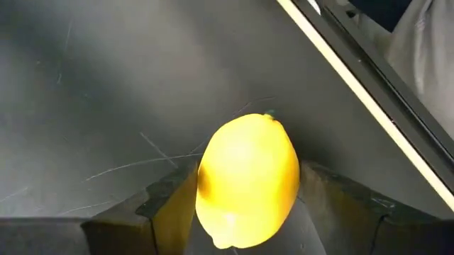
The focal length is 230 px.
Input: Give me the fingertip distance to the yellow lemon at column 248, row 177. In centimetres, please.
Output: Around 0.9 cm to the yellow lemon at column 248, row 177.
